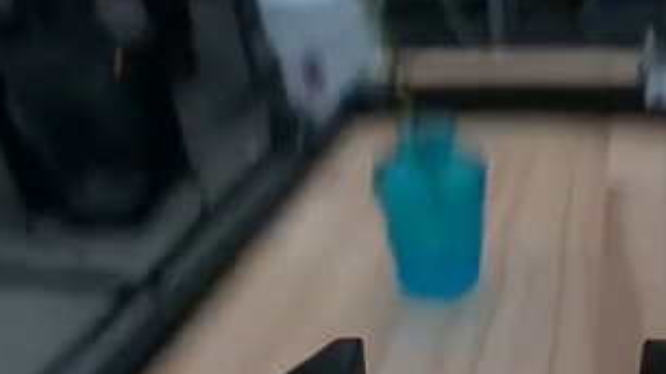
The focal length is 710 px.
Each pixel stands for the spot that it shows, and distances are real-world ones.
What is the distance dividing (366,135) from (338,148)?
0.111 ft

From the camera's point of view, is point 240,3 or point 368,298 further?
point 240,3

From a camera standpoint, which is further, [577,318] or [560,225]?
[560,225]

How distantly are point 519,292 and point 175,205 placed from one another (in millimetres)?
2156

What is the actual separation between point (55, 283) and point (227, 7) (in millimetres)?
1634

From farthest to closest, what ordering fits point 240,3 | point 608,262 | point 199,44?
point 199,44 → point 240,3 → point 608,262

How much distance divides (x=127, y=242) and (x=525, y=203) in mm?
1947

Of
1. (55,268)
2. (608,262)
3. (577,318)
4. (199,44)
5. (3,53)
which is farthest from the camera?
(199,44)

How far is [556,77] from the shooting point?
0.700 meters

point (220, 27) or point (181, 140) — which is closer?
point (181, 140)

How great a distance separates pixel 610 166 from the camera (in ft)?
1.790

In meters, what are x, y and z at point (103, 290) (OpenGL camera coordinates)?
(-0.630, -0.293, -2.072)

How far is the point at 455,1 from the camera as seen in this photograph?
3.272 meters

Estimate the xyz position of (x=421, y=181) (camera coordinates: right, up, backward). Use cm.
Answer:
(5.1, 0.3, -40.5)

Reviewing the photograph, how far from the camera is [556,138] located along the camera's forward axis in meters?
0.607

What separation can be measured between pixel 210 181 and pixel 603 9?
1634 mm

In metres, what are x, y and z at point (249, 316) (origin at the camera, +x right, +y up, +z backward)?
(-0.051, -0.082, -0.450)

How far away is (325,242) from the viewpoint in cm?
51.4

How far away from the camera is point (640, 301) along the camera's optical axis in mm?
392

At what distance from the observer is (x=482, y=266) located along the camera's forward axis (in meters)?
0.454

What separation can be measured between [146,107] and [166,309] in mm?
2094

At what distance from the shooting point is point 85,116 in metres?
2.253

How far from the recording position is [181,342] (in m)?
0.439
